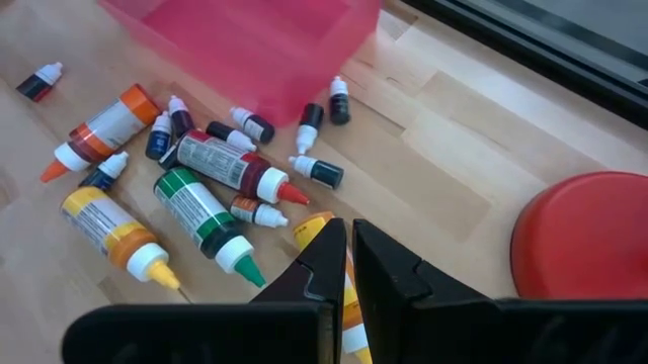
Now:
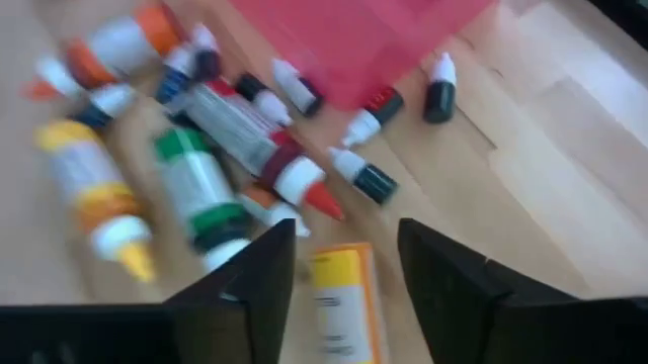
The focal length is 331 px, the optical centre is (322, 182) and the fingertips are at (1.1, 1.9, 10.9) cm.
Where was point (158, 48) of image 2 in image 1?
[141, 118]
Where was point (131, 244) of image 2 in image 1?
[157, 264]
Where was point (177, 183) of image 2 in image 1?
[181, 208]
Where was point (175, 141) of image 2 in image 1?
[174, 177]
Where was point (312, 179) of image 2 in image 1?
[280, 182]
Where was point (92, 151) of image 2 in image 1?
[108, 204]
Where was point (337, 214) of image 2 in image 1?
[304, 201]
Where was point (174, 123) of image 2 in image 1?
[167, 169]
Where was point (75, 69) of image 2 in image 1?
[80, 148]
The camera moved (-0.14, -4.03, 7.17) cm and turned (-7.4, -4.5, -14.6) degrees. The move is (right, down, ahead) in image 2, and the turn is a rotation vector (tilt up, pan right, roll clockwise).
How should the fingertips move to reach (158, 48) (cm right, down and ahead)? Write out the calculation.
In image 1: (141, 118)
Lens distortion: small
Corrected for the turn = (141, 118) rotated by (7.4, 4.5, 14.6) degrees = (194, 35)
Shift in x = 194 − 158 = 36 px
Pixels from centre = 194 − 322 = -128 px
Depth = (focal length × move right − pixels from centre × move ahead) / shift = (331 × (-0.14) − (-128) × 7.17) / 36 = (-46.34 − (-917.76)) / 36 = 871.42 / 36 = 24.2 cm
Right of the camera ≈ -12.1 cm
Down from the camera ≈ -10.0 cm
Offset = (right, down, depth) − fingertips = (-12.1, -10.0, 24.2) − (1.1, 1.9, 10.9) = (-13.2, -11.9, 13.3) cm
Between the fingers? no
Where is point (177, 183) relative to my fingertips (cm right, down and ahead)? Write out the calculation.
In image 1: (181, 208)
Lens distortion: small
Corrected for the turn = (181, 208) rotated by (7.4, 4.5, 14.6) degrees = (213, 133)
Shift in y = 133 − 183 = -50 px
Pixels from centre = 133 − 182 = -49 px
Depth = (focal length × move down − pixels from centre × move ahead) / shift = (331 × (-4.03) − (-49) × 7.17) / (-50) = (-1333.93 − (-351.33)) / (-50) = -982.6 / (-50) = 19.7 cm
Right of the camera = (x − centre x) × depth / focal length = (177 − 322) × 19.7 / 331 = -8.6 cm
Down from the camera = (y − centre y) × depth / focal length = (183 − 182) × 19.7 / 331 = 0.1 cm
Offset = (right, down, depth) − fingertips = (-8.6, 0.1, 19.7) − (1.1, 1.9, 10.9) = (-9.7, -1.8, 8.8) cm
Between the fingers? no
